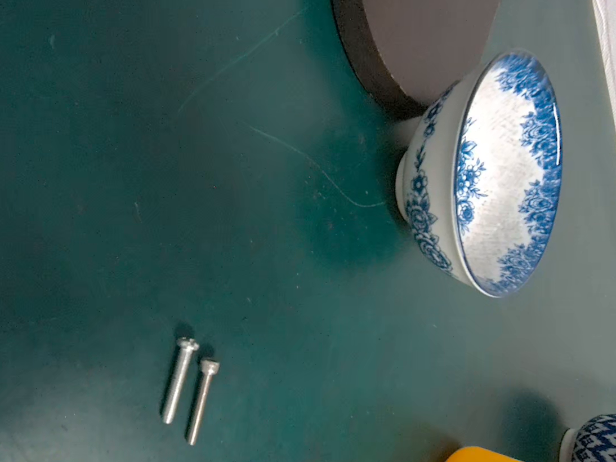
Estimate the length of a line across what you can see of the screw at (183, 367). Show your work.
Physical size: about 3.2 cm
Opposite edges: (173, 420), (189, 338)
Size in the image = sqrt((189 - 173)^2 + (420 - 338)^2) = 84 px
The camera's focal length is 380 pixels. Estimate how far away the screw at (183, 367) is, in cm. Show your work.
Distance from the camera = focal length * physical size / size in the image = 380 * 3.2 / 84 = 14.5 cm
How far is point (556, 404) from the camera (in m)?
0.39
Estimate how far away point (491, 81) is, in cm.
19.8
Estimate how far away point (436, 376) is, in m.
0.26
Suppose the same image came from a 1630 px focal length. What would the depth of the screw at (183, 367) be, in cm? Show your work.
Distance from the camera = focal length * physical size / size in the image = 1630 * 3.2 / 84 = 62.1 cm
